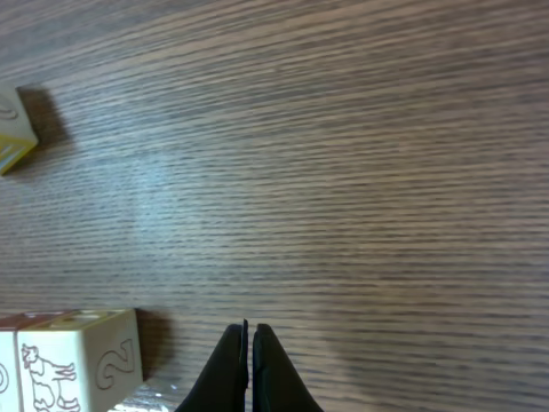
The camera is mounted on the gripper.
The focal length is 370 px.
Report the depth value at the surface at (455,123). The surface at (455,123) has a depth from the camera of 0.114 metres.
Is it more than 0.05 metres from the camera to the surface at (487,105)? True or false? True.
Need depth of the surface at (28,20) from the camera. Measured from the camera, the surface at (28,20) is 0.159 metres away.
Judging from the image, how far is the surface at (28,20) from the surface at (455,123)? The 3D distance between the surface at (28,20) and the surface at (455,123) comes to 0.182 metres.
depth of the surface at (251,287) The surface at (251,287) sits 0.131 metres from the camera.
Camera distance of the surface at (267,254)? The estimated depth of the surface at (267,254) from the camera is 0.129 metres.
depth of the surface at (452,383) From the lens, the surface at (452,383) is about 0.114 metres away.
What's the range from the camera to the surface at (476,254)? Looking through the camera, the surface at (476,254) is about 0.112 metres away.
